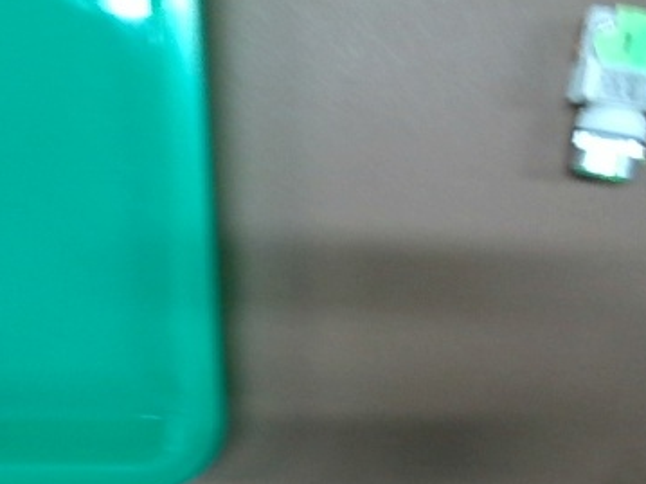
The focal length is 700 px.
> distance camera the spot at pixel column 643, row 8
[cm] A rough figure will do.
It's roughly 28cm from the lens.
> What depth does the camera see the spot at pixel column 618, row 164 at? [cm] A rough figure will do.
27cm, roughly.
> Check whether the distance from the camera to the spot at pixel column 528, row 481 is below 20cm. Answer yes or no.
No.
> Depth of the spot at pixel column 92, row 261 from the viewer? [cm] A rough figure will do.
Around 31cm.
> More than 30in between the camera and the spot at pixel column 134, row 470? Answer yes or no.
No.
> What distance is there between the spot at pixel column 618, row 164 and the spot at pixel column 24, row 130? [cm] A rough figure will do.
About 24cm.
